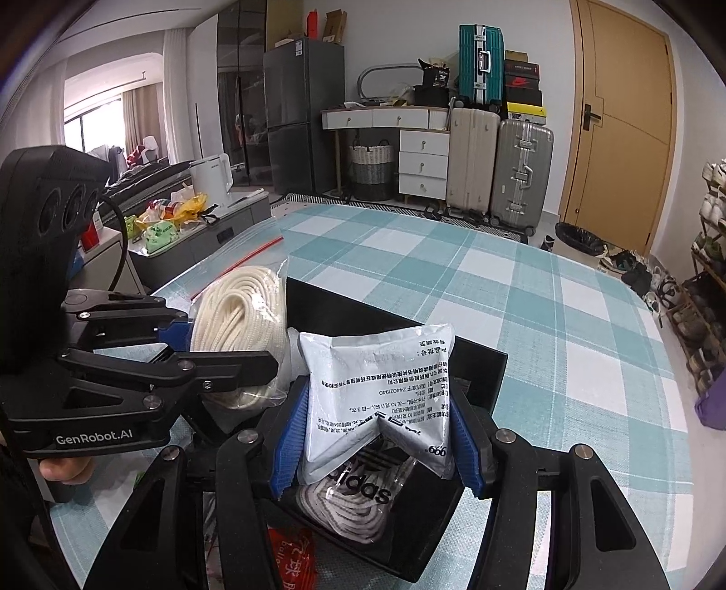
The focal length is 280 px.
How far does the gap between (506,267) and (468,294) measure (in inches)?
4.00

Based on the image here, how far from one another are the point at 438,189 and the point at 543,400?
5.754 feet

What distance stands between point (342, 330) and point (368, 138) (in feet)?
7.518

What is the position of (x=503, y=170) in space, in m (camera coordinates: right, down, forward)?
(0.757, -0.855, 1.375)

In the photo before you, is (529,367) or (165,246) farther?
(165,246)

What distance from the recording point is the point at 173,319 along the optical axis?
12.9 cm

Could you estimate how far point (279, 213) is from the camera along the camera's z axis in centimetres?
183.4

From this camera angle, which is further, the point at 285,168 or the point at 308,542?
the point at 285,168

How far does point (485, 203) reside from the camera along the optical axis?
1568mm

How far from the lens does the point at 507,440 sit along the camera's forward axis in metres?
0.071

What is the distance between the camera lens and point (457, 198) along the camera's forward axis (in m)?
1.644

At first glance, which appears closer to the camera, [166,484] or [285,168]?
[166,484]

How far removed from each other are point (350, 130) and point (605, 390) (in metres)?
2.390

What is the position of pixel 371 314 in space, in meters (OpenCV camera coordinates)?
(-0.003, 0.000, 0.164)

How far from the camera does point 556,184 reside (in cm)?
159.0

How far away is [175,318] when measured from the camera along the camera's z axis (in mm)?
130

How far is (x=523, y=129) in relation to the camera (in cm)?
115.5
